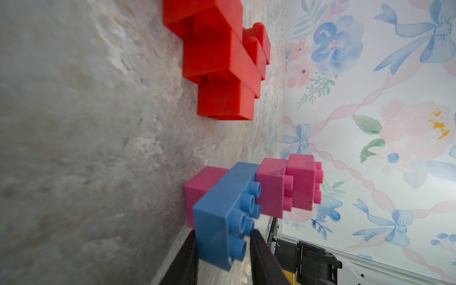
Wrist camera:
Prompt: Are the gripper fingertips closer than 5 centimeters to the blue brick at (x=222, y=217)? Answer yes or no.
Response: Yes

